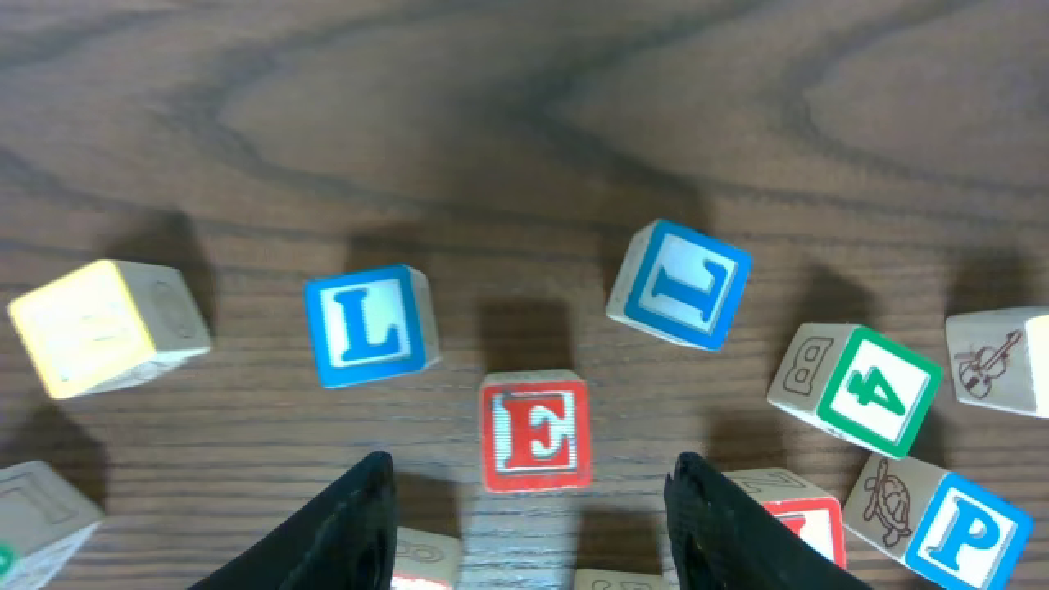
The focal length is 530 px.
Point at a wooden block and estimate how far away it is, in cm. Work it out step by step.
Position in the image: (854, 384)
Edges: (831, 434), (881, 334)
Apparent size = √((881 − 831)² + (434 − 334)²) = 112 px
Real size ≈ 3.2 cm
Distance from the camera = focal length × real size / apparent size = 530 × 3.2 / 112 = 15.1 cm
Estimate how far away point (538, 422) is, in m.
0.148
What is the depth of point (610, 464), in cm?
17.8
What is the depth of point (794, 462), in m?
0.180
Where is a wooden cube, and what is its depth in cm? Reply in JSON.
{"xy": [49, 517], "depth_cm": 15.7}
